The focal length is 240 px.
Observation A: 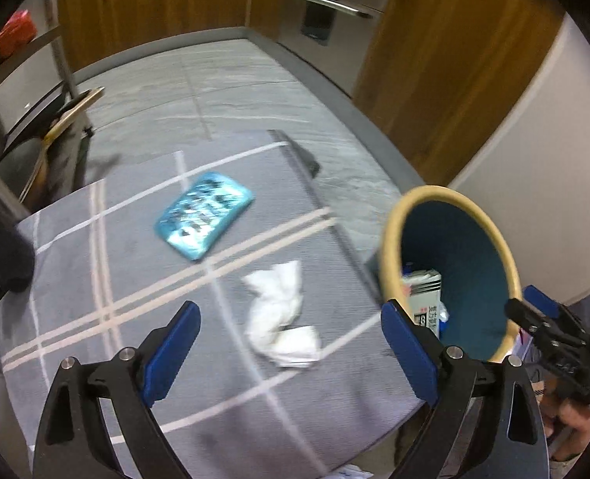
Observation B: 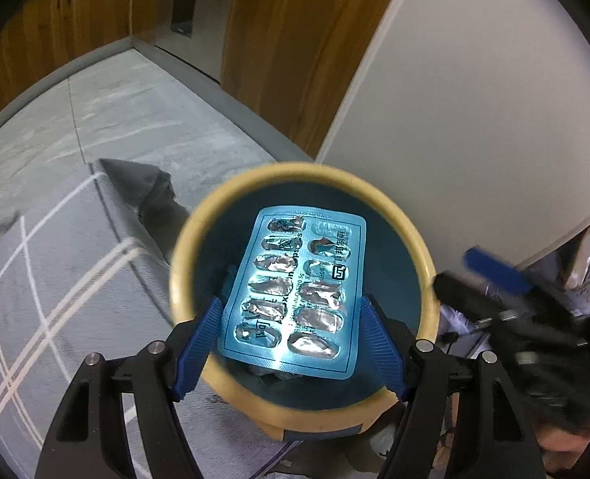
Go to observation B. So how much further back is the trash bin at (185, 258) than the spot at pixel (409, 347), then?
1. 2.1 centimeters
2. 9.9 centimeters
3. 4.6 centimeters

2.

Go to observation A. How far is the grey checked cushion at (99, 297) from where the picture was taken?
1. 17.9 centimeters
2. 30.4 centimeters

1.

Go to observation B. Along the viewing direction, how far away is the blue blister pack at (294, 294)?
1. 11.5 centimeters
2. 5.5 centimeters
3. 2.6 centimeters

1.

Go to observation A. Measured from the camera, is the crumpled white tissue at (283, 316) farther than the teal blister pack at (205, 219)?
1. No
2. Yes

1.

